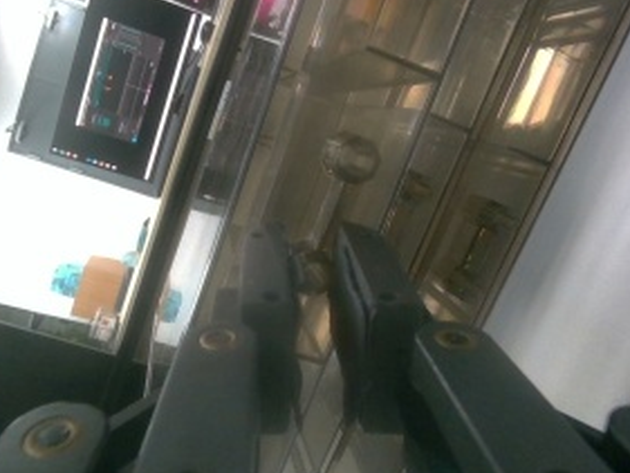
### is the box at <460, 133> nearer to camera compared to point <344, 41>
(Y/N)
N

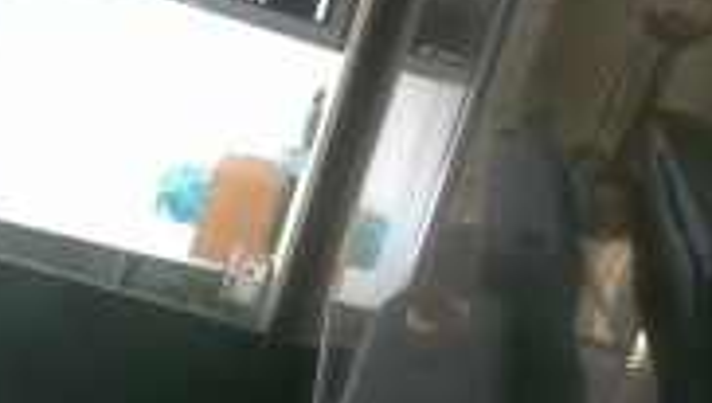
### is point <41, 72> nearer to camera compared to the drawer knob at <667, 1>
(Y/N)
N

